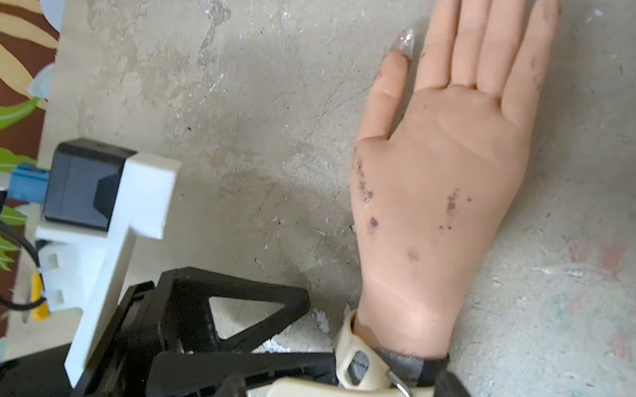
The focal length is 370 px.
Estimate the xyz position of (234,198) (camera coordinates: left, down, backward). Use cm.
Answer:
(6.6, -0.1, -29.8)

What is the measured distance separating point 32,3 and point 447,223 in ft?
2.220

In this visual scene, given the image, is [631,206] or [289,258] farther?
[289,258]

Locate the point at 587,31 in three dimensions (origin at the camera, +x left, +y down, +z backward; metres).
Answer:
(-0.126, -0.073, -0.165)

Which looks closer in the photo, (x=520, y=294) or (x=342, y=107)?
(x=520, y=294)

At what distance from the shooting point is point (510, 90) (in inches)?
6.11

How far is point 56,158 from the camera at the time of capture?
152 millimetres

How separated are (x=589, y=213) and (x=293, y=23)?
0.222 meters

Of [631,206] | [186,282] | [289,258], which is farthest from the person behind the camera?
[289,258]

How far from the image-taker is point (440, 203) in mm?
159

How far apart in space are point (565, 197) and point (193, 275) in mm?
204

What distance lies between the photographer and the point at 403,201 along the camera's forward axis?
0.169m

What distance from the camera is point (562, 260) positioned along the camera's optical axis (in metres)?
0.166

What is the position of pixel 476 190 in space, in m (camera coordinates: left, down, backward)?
(-0.067, -0.003, -0.154)

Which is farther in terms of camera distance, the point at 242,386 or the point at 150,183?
the point at 150,183

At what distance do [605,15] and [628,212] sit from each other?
0.085 metres

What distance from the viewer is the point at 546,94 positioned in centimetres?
17.4

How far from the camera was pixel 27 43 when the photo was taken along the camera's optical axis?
55.7cm

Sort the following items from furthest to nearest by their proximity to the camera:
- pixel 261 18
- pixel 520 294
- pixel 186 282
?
pixel 261 18, pixel 186 282, pixel 520 294

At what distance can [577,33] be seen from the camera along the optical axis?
0.168 meters

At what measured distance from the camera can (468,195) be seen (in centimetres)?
15.4

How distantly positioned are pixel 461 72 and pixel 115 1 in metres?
0.448

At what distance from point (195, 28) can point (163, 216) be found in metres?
0.245
